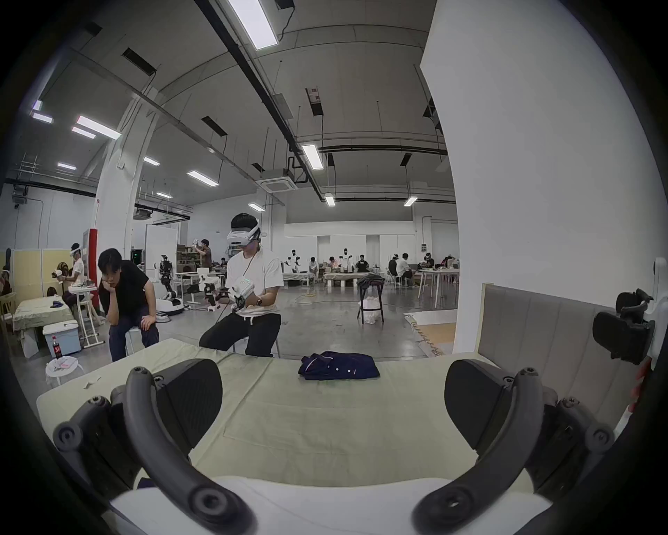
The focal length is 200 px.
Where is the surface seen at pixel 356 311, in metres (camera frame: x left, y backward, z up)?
(-0.436, -3.868, -0.857)

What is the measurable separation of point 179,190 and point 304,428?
40.199 feet

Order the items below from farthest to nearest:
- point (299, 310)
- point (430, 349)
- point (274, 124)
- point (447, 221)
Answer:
point (447, 221), point (274, 124), point (299, 310), point (430, 349)

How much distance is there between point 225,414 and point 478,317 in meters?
1.419

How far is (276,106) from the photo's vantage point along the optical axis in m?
2.714

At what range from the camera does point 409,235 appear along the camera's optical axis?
8.705 m

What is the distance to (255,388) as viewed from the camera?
0.653m

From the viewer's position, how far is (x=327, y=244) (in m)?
8.866

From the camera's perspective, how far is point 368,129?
5.344 metres

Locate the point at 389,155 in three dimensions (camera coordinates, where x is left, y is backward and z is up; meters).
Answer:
(-2.272, -7.193, 4.702)

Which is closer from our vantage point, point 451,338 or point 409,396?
point 409,396

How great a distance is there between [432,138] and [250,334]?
7.522m

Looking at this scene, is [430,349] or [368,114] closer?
[430,349]

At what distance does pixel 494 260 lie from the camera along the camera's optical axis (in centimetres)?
88.3

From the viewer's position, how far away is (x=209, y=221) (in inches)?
377.62

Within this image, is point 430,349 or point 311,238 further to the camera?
point 311,238

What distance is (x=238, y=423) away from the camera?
1.459 ft

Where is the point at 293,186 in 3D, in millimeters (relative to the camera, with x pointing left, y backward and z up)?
(1278, -5705, 2521)

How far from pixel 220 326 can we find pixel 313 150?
13.421 ft

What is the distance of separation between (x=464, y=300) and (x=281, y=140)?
23.743 feet

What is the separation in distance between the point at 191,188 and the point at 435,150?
1101.9 centimetres

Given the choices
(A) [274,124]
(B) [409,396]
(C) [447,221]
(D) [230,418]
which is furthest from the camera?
(C) [447,221]

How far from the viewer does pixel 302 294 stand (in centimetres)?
602.0
